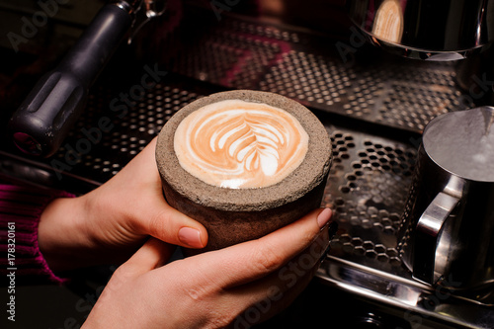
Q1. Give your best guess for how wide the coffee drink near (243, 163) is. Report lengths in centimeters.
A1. 9.4

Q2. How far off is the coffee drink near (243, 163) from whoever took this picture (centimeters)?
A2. 39.1

